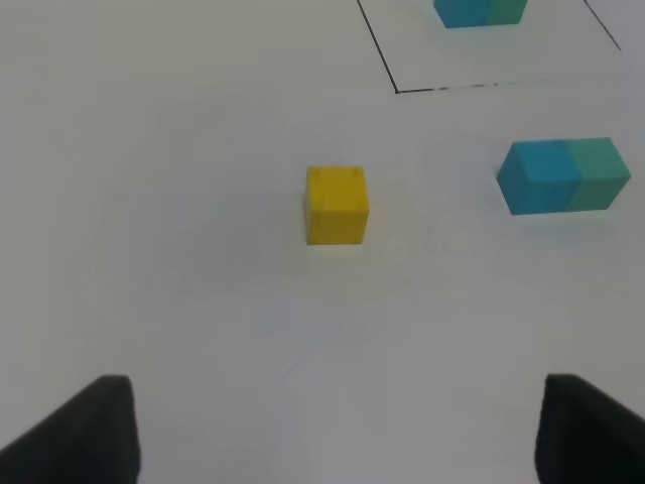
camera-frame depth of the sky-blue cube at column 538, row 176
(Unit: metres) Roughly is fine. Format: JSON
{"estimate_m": 0.45}
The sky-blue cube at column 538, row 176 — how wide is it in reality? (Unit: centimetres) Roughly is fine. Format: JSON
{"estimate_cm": 6}
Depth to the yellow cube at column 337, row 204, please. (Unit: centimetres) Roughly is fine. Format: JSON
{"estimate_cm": 41}
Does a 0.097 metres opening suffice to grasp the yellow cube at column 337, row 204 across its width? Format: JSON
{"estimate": true}
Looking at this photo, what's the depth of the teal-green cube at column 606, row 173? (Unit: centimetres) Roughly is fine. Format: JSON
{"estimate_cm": 45}
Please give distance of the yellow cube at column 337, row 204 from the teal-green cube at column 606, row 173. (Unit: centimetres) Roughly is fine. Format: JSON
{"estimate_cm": 20}
